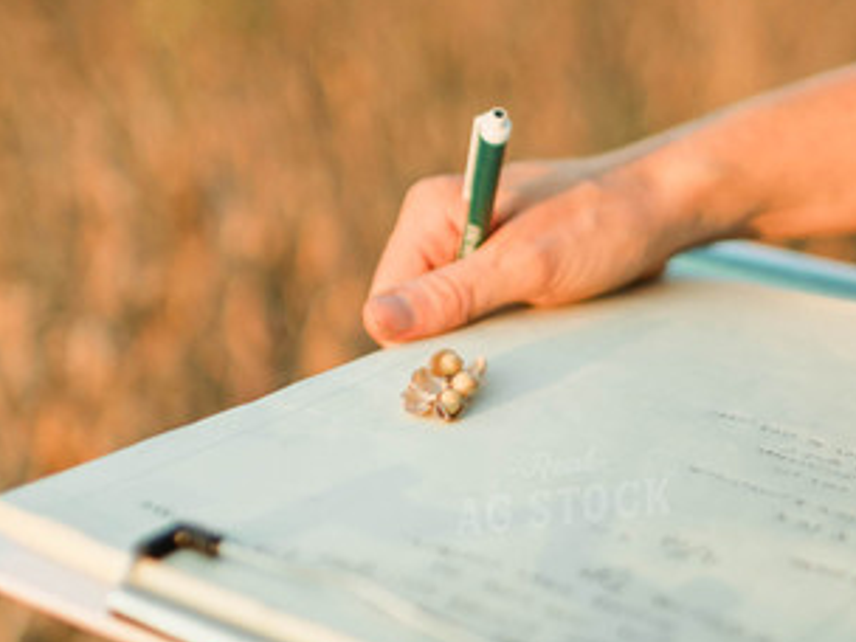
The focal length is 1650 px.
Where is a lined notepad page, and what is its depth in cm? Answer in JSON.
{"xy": [609, 525], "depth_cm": 42.5}
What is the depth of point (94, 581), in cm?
41.9
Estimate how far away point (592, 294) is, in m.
0.589
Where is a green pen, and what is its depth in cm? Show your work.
Location: (482, 175)
Opposite edges: (463, 260), (494, 108)
Size in pixels = √((494 − 463)² + (260 − 108)²) = 155 px
Real size ≈ 5.1 cm
Depth = focal length × real size / size in pixels = 1650 × 5.1 / 155 = 54.3 cm
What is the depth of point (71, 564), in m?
0.423
